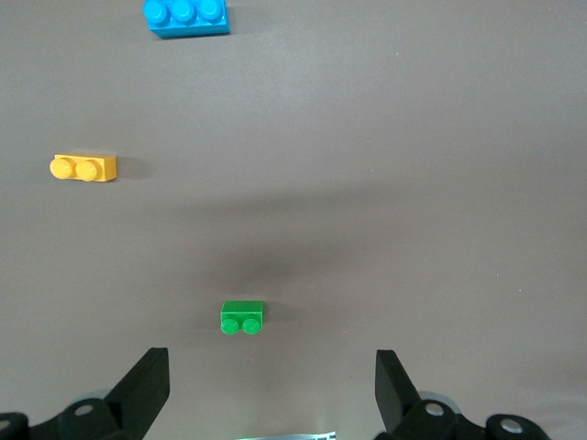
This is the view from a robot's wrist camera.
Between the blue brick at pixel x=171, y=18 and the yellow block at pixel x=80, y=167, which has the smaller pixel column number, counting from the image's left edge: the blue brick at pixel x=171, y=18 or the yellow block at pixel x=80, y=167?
the yellow block
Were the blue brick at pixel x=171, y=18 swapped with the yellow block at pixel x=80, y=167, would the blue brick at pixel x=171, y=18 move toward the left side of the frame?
yes
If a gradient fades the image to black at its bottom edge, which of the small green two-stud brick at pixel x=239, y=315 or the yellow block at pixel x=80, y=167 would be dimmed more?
the small green two-stud brick
